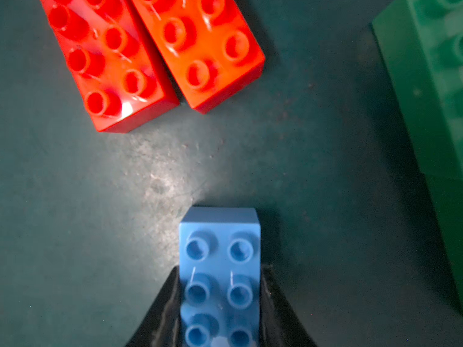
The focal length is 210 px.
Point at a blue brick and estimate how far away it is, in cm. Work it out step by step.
Pixel: (219, 233)
Endpoints: (179, 277), (259, 277)
Size in pixels = 259 - 179 = 80 px
Physical size: about 3.0 cm
Depth = focal length * physical size / size in pixels = 210 * 3.0 / 80 = 7.9 cm
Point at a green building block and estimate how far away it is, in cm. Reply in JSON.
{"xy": [439, 28], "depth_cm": 7.0}
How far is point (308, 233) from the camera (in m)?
0.10
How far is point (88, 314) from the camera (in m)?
0.12
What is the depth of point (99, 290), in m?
0.12
